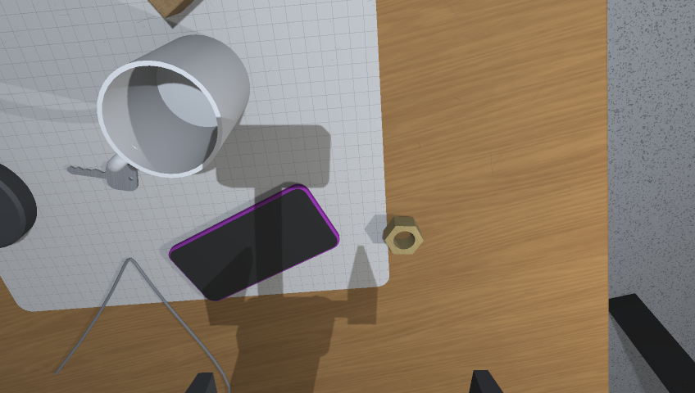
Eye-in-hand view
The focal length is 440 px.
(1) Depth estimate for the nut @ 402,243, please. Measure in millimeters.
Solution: 429 mm
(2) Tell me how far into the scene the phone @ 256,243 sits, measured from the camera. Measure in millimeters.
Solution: 427 mm
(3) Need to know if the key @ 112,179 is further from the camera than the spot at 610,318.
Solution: no
